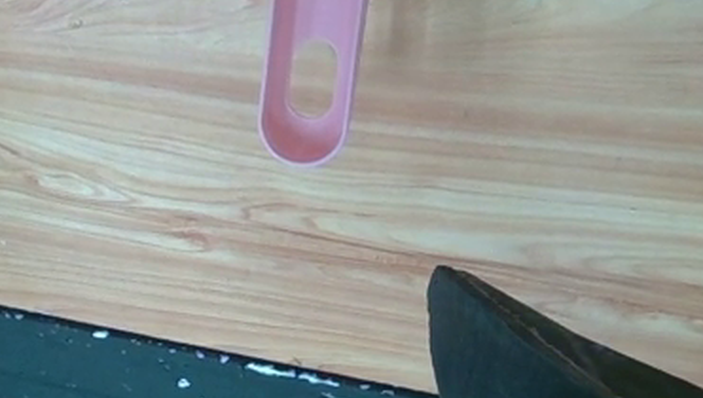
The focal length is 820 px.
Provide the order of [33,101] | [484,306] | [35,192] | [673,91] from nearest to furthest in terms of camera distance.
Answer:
[484,306]
[673,91]
[33,101]
[35,192]

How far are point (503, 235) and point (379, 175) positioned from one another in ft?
0.155

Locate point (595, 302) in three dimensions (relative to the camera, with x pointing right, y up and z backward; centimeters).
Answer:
(8.3, -3.6, -30.4)

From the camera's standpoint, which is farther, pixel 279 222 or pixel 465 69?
pixel 279 222

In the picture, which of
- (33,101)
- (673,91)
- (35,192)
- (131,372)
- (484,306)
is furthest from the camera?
(131,372)

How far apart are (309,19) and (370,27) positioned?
0.038 metres

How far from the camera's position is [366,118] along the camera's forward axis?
28.1 centimetres

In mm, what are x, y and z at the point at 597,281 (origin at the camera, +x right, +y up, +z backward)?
(82, -28, -300)

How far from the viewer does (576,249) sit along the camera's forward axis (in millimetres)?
295

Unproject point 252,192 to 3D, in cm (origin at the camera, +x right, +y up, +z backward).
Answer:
(-3.8, 0.3, -30.5)

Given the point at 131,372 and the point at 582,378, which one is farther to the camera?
the point at 131,372

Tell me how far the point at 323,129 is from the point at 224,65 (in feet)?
0.192

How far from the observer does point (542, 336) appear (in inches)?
4.38

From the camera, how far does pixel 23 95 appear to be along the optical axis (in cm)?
29.9

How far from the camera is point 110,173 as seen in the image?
1.022ft

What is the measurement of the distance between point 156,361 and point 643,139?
0.715 ft

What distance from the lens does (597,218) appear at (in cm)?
28.8

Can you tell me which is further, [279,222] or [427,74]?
[279,222]

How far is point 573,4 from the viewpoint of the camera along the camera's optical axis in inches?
9.89

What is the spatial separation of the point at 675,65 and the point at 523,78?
0.041 meters

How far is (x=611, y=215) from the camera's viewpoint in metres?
0.285

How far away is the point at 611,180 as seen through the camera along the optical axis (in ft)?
0.917

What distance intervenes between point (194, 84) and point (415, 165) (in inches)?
3.24
